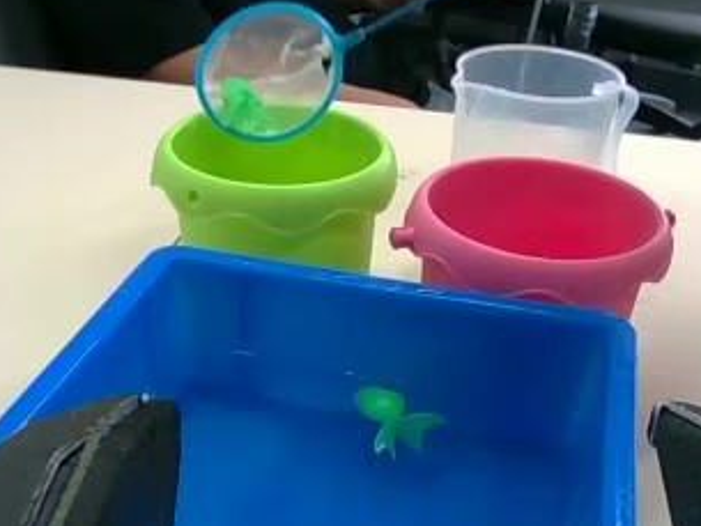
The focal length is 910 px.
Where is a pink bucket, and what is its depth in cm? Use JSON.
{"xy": [520, 226], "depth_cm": 45.8}
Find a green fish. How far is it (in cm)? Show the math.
Pixel: (382, 407)
Opposite edges: (357, 407), (422, 441)
Span in the image = sqrt((422 - 357)**2 + (441 - 407)**2) = 73 px
Physical span ~ 3.1 cm
Depth = focal length * physical span / span in the image = 910 * 3.1 / 73 = 38.6 cm
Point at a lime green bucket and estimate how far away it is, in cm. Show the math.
Pixel: (299, 200)
Opposite edges: (156, 162), (390, 198)
Span in the image = sqrt((390 - 156)**2 + (198 - 162)**2) = 237 px
Physical span ~ 11.3 cm
Depth = focal length * physical span / span in the image = 910 * 11.3 / 237 = 43.4 cm
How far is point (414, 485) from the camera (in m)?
0.36
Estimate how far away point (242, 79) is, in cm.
43.0
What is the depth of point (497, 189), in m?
0.45
